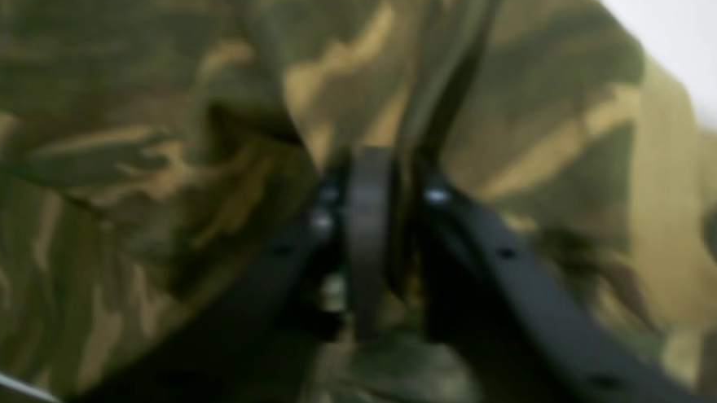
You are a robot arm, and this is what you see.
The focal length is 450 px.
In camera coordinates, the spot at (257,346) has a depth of 6.2 centimeters.
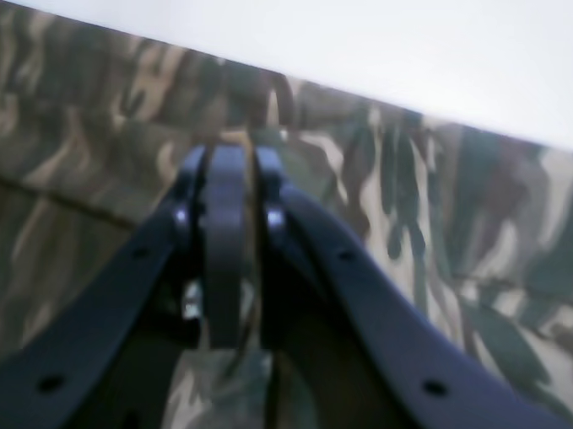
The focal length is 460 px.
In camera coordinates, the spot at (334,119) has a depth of 22.5 centimeters.
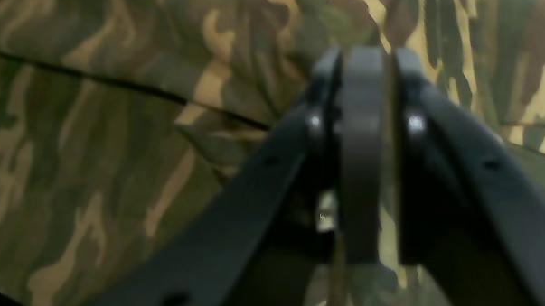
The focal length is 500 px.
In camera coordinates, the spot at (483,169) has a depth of 7.4 centimeters.
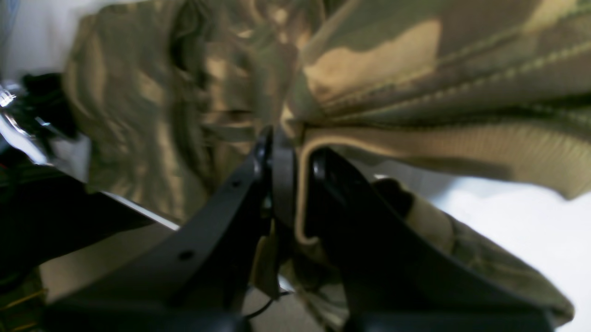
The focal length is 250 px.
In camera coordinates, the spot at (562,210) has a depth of 13.8 centimeters.
